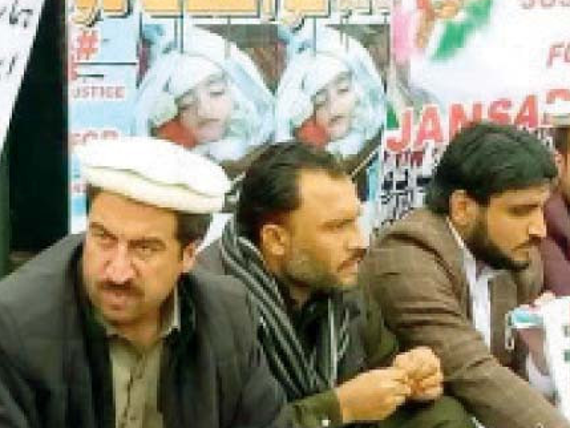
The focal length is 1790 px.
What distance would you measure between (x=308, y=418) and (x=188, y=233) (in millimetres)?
721

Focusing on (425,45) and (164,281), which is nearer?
(164,281)

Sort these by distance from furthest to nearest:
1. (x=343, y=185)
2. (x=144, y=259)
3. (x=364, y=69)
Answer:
(x=364, y=69)
(x=343, y=185)
(x=144, y=259)

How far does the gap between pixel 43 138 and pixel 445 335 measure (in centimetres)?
145

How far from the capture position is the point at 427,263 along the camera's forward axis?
4.71m

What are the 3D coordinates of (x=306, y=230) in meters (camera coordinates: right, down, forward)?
(0.05, 0.04, 4.33)

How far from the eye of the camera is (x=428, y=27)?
5.53 meters

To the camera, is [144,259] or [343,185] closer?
[144,259]

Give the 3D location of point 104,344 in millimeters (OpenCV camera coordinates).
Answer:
(-378, 274, 3727)

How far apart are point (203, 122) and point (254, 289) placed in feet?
3.41

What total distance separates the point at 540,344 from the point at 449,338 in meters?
0.32

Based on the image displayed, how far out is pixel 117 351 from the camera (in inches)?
150

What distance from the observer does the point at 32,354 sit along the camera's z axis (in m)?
3.67

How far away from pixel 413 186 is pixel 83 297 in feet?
6.51

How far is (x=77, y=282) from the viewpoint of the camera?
3786 millimetres

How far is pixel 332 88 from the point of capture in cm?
536

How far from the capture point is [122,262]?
3.67 m

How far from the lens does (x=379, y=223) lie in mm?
5501

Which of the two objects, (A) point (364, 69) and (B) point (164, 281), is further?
(A) point (364, 69)

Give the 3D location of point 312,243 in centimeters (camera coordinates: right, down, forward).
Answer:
(7, 7, 433)

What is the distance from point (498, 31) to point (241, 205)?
4.94ft

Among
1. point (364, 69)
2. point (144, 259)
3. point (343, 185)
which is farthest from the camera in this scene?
point (364, 69)

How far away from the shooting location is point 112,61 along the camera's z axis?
5.09 metres
